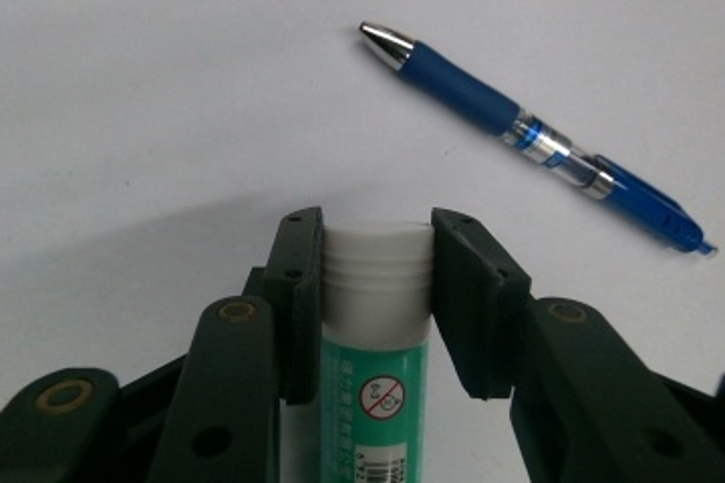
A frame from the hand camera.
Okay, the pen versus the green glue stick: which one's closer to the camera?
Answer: The green glue stick.
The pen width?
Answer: About 1.0 centimetres.
